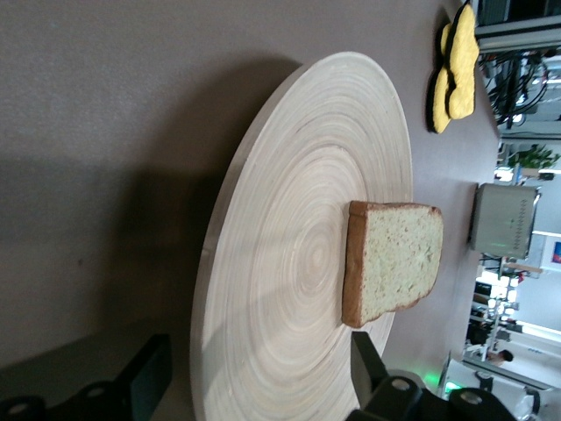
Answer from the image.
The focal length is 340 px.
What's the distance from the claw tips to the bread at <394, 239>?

around 20.5 centimeters

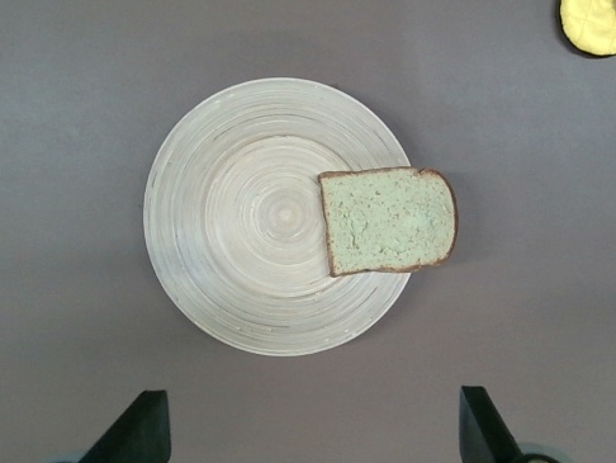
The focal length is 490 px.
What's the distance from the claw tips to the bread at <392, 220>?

around 36.1 centimeters

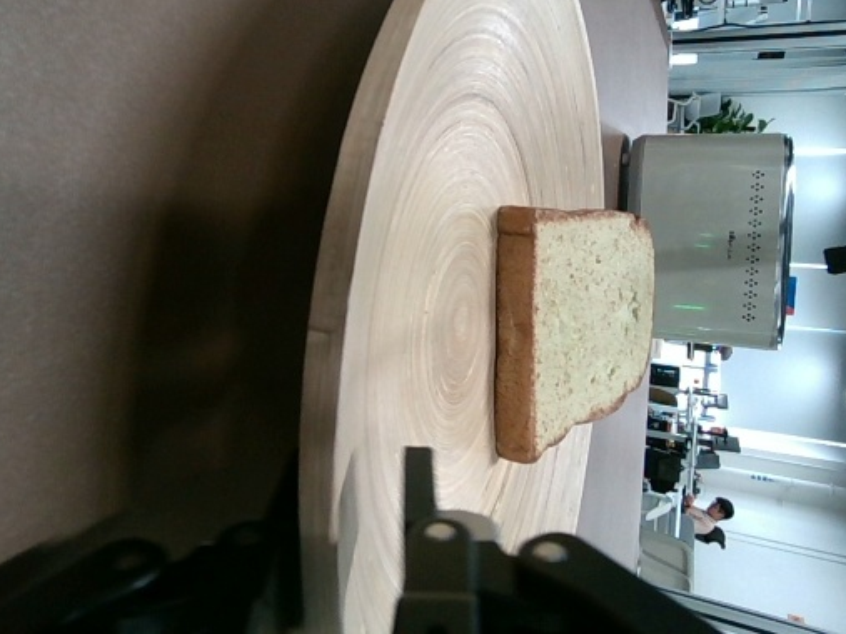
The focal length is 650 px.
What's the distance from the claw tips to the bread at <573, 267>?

around 18.0 centimeters

